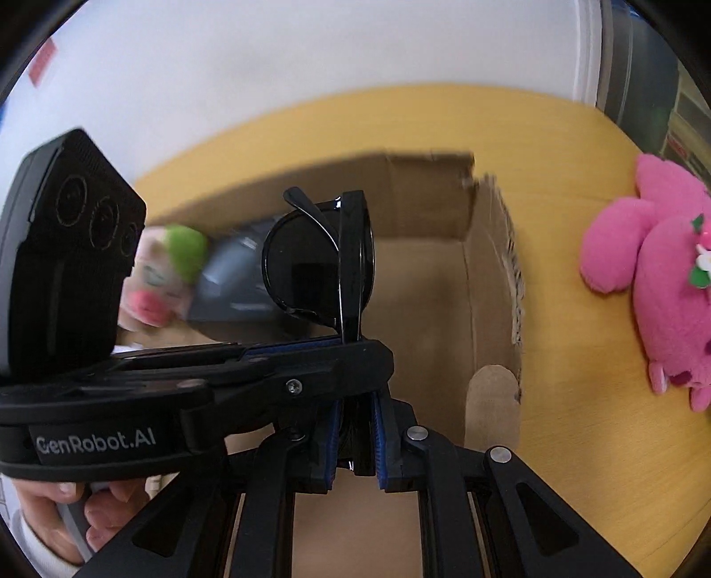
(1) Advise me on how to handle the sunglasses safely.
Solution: Hold them gently by the frame and avoid squeezing or scratching the dark lenses.
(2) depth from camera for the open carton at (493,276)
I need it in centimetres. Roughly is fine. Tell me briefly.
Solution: Depth: 13 cm.
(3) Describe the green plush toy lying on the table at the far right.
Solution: The plush toy at the far right is actually pink, not green, with a small flower-like decoration on it.
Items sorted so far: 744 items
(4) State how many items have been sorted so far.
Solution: So far, 744 items have been sorted.
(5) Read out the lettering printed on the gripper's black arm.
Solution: The lettering reads "GenRobot.AI".
